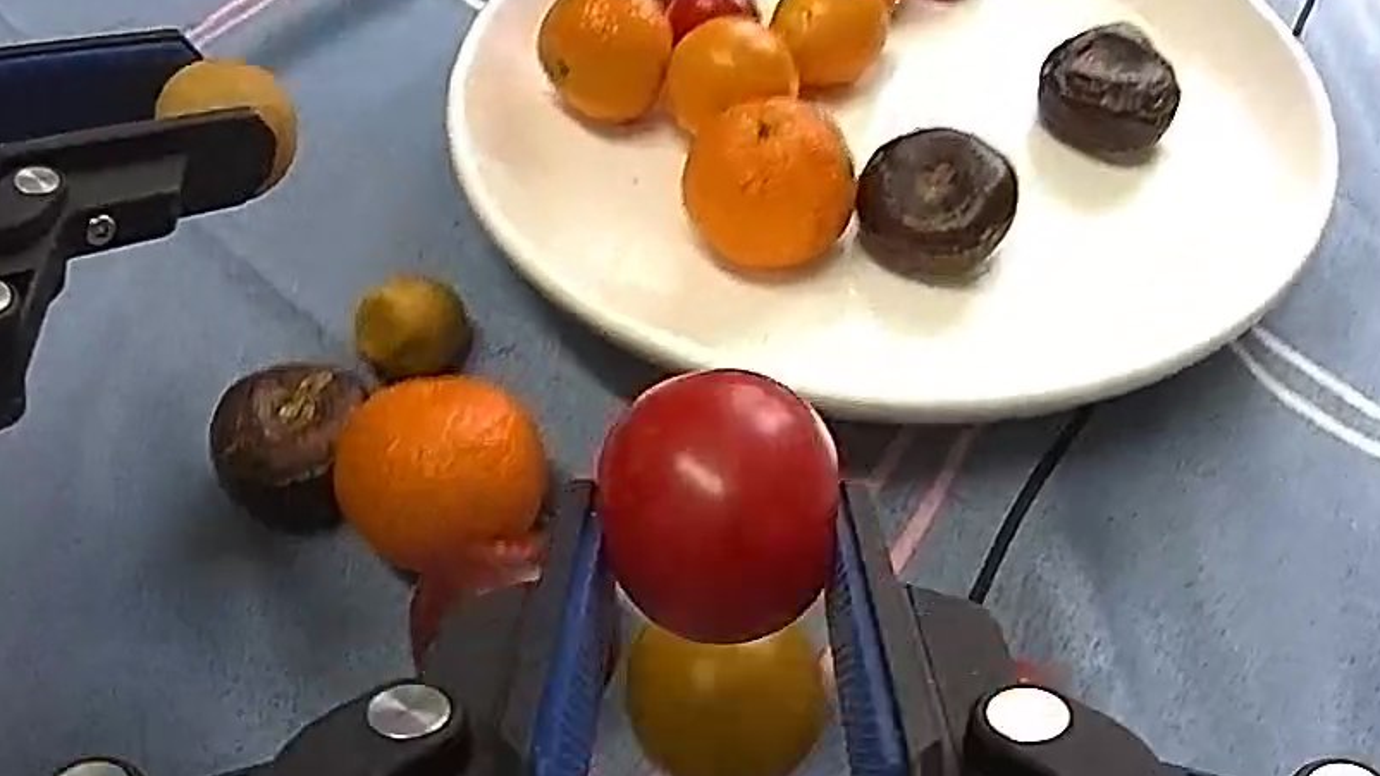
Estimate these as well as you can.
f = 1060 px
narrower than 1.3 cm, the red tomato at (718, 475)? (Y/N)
N

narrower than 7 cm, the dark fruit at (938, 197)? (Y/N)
Y

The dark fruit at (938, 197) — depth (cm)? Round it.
26 cm

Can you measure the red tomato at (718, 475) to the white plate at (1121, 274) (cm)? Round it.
19 cm

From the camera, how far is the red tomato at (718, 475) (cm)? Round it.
11 cm

